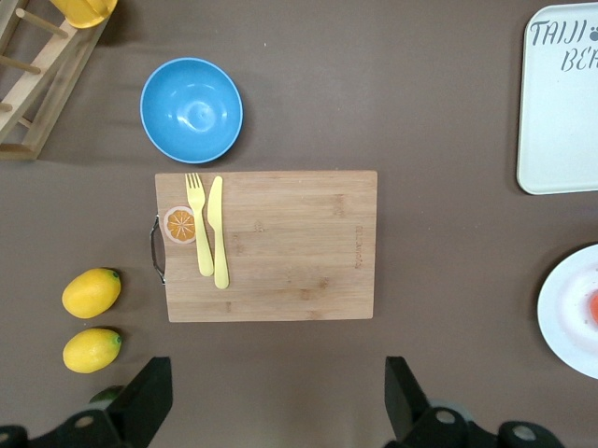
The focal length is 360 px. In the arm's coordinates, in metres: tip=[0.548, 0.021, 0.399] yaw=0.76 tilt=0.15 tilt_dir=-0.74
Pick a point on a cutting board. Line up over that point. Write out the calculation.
Cutting board: pixel (300, 228)
Going straight down, the gripper lands at: (292, 207)
Offset right in the image ≈ 0.011 m
Offset up in the image ≈ -0.032 m
Image right, in the arm's axes = (cos(yaw), sin(yaw)) = (cos(0.76), sin(0.76)) = (0.725, 0.689)
Image up, in the arm's axes = (-sin(yaw), cos(yaw)) = (-0.689, 0.725)
Move = offset right * image right + offset up * image up = 0.011 * (0.725, 0.689) + (-0.032) * (-0.689, 0.725) = (0.030, -0.016) m
Goal = tip + move = (0.548, 0.021) + (0.030, -0.016) = (0.578, 0.005) m
Distance to move = sqrt(0.030^2 + (-0.016)^2) = 0.034 m
Lined up before moving (within 0.02 m)? 0.034 >= 0.02, so no
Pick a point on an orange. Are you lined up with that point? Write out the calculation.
Orange: pixel (179, 221)
Going straight down, the gripper lands at: (292, 207)
Offset right in the image ≈ -0.169 m
Offset up in the image ≈ -0.016 m
Image right, in the arm's axes = (cos(yaw), sin(yaw)) = (cos(0.76), sin(0.76)) = (0.725, 0.689)
Image up, in the arm's axes = (-sin(yaw), cos(yaw)) = (-0.689, 0.725)
Move = offset right * image right + offset up * image up = -0.169 * (0.725, 0.689) + (-0.016) * (-0.689, 0.725) = (-0.112, -0.128) m
Goal = tip + move = (0.548, 0.021) + (-0.112, -0.128) = (0.436, -0.107) m
Distance to move = sqrt((-0.112)^2 + (-0.128)^2) = 0.170 m
Lined up (within 0.02 m)? 0.170 >= 0.02, so no
